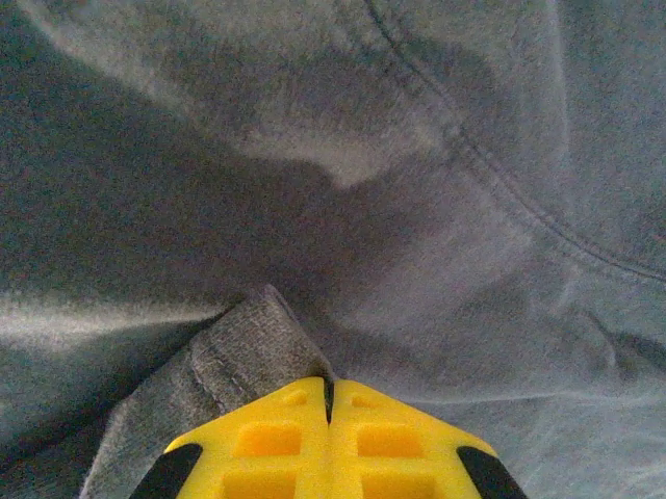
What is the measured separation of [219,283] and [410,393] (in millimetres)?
73

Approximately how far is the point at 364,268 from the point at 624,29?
0.322 ft

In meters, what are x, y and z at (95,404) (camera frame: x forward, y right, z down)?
(0.100, -0.057, 0.038)

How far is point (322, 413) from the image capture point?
7.4 centimetres

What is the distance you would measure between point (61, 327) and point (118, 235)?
0.024 m

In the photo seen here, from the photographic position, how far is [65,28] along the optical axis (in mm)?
71

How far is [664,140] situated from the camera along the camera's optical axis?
0.134 meters

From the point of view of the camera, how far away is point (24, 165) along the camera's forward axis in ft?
0.251

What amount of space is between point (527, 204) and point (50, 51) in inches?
4.76

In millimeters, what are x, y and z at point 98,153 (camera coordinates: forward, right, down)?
(80, -45, -20)

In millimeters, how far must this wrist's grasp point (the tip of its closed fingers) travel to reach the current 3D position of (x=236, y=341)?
26

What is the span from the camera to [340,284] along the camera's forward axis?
4.44 inches

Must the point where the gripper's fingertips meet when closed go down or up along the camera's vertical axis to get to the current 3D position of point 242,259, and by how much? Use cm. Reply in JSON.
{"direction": "up", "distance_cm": 3.3}

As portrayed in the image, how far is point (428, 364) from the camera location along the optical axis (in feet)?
0.432

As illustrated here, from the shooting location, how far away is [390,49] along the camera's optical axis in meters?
0.094

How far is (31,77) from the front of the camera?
0.072 metres

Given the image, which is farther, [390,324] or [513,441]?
[513,441]

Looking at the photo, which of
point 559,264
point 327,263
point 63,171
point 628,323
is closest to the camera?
point 63,171

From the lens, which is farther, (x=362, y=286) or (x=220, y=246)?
(x=362, y=286)

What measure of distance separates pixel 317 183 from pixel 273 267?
24 millimetres

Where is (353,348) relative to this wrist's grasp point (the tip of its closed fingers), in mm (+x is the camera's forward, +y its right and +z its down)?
(28, 7, -6)

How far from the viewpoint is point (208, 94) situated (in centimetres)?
8.3

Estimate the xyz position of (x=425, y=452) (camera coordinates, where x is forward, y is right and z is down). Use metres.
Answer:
(0.064, 0.015, 0.031)

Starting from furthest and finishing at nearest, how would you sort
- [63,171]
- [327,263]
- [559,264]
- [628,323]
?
[628,323]
[559,264]
[327,263]
[63,171]

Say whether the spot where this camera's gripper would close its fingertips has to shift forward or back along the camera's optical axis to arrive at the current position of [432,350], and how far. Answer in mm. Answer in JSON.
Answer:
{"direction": "forward", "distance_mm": 37}
